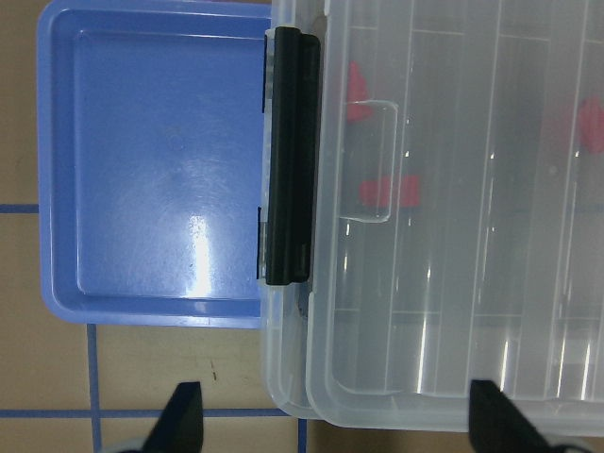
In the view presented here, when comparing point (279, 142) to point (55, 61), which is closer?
point (279, 142)

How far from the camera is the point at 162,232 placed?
47.4 centimetres

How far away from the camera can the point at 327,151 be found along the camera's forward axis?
0.308 m

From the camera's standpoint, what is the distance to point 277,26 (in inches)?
11.60

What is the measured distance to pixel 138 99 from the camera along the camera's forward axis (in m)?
0.459

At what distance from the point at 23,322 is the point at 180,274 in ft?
0.599

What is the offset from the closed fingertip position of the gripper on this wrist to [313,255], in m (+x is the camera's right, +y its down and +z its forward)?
(-0.006, -0.037, 0.155)

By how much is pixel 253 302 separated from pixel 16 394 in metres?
0.287

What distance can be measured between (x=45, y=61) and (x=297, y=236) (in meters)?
0.328

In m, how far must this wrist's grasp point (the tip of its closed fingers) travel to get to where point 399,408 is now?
0.199

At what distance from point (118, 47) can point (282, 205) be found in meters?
0.288

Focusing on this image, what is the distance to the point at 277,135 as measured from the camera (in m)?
0.302

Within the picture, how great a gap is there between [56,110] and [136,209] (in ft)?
0.412

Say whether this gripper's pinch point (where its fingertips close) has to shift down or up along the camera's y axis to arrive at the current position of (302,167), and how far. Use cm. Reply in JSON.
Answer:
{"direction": "up", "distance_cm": 10.0}

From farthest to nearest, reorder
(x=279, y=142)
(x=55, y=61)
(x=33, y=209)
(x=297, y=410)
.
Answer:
(x=33, y=209) → (x=55, y=61) → (x=297, y=410) → (x=279, y=142)

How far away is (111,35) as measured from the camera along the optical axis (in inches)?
17.80

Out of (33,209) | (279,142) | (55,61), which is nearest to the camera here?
(279,142)

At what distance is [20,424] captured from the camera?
1.612 ft

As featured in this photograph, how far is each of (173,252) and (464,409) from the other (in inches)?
12.69

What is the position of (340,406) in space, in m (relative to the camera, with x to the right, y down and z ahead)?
(0.026, 0.136, 0.329)

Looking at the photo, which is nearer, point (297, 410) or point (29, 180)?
point (297, 410)

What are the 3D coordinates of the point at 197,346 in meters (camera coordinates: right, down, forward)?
(-0.121, 0.135, 0.489)

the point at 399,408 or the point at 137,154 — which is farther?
the point at 137,154

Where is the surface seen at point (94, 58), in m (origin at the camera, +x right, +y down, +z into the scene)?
(-0.220, -0.175, 0.454)

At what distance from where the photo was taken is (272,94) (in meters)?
0.302

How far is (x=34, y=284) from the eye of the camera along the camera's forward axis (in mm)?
475

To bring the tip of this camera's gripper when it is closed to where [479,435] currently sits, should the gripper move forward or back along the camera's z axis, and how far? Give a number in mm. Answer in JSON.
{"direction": "back", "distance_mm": 24}
